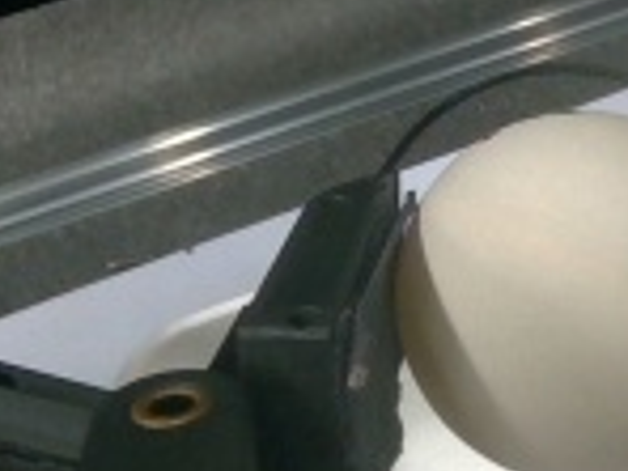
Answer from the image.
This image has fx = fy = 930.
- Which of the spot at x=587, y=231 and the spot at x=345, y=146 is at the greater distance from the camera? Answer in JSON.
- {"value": "spot at x=345, y=146"}
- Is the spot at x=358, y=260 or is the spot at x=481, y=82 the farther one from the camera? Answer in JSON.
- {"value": "spot at x=481, y=82"}
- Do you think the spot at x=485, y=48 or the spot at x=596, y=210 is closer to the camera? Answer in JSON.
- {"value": "spot at x=596, y=210"}
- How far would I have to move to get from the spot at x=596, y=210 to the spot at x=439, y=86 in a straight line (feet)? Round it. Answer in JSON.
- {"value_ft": 4}
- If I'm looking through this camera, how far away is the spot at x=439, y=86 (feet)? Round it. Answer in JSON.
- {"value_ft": 4}
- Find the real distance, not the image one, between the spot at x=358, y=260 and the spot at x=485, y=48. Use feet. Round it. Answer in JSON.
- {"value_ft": 4}
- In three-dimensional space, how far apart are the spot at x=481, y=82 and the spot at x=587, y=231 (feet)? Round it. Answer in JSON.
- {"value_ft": 4}
